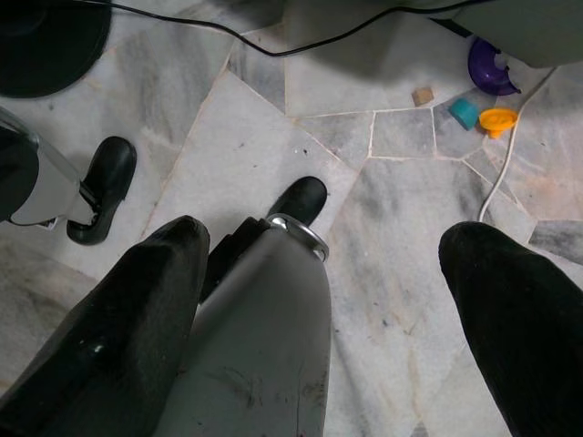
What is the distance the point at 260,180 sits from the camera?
63.7cm

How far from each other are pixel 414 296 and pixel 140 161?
1.747 feet

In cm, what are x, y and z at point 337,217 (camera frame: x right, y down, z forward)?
(8.0, 0.4, 64.6)

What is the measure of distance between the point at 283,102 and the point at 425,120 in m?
0.243

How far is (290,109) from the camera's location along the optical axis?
0.625 m

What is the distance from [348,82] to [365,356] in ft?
1.583

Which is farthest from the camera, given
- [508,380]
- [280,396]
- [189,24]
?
[189,24]

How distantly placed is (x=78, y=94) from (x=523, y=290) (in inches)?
28.29

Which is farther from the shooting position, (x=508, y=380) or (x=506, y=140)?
(x=506, y=140)

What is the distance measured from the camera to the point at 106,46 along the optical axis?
614 millimetres

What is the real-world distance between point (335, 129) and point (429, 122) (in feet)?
0.524

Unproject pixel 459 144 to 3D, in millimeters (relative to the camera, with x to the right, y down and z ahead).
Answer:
(287, -121, 631)

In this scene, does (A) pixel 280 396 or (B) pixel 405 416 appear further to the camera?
(B) pixel 405 416

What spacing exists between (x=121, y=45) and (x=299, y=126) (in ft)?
1.064

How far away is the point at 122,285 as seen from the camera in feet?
0.210

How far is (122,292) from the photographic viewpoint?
0.206 feet

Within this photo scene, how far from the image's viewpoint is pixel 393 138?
0.631 meters

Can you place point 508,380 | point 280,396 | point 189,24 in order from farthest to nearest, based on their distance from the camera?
point 189,24 > point 280,396 > point 508,380

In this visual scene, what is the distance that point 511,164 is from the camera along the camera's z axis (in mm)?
636

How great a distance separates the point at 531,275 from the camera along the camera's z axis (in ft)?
0.226

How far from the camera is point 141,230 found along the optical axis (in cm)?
64.5

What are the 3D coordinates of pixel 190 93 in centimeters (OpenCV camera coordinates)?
(-17.0, -20.5, 62.2)

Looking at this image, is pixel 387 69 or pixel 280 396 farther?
pixel 387 69
